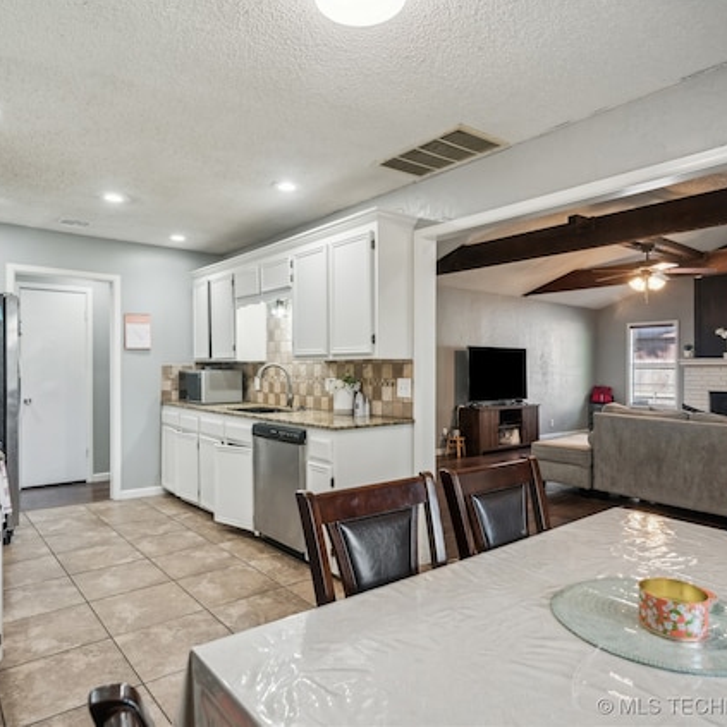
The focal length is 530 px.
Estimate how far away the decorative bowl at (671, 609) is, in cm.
101.4
